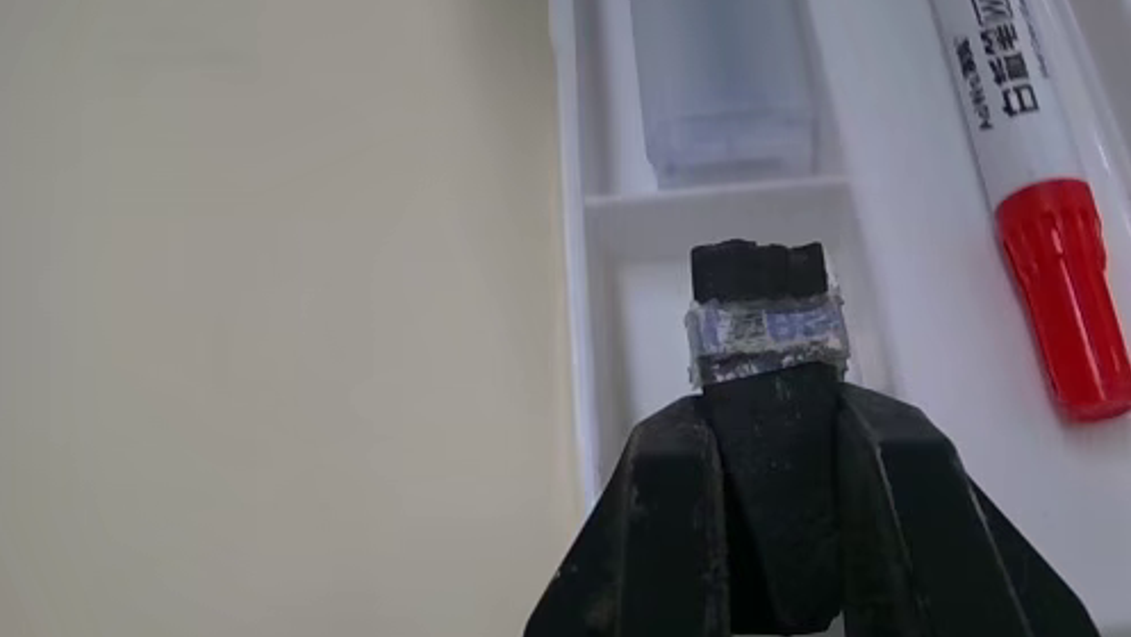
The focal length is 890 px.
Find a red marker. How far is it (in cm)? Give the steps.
Location: (1041, 196)
Edge pixels: (965, 109), (1050, 84)
Size in pixels = sqrt((1050 - 965)**2 + (109 - 84)**2) = 89 px
Physical size ~ 1.4 cm
Distance = focal length * physical size / size in pixels = 890 * 1.4 / 89 = 14.0 cm
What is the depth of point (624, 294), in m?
0.148
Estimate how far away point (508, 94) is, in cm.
17.0
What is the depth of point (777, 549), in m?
0.087
